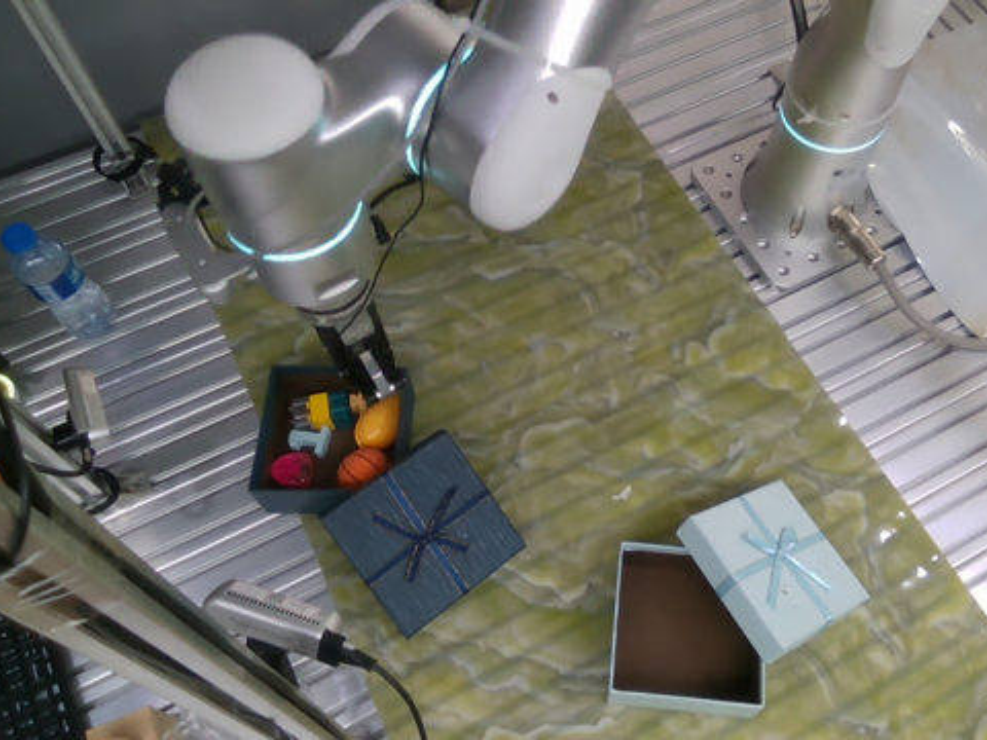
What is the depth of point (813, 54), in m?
0.998
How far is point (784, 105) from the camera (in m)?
1.088
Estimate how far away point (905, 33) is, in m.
0.924
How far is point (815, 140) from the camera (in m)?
1.074
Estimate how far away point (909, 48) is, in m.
0.960
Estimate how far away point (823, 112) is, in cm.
103.4
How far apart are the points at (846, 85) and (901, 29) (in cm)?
9.1
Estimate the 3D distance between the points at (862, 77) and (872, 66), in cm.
1.7
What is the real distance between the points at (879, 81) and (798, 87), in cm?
9.1
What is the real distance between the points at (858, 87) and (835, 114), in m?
0.044
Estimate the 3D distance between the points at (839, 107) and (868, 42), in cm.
9.7
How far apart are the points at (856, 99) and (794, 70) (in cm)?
8.0
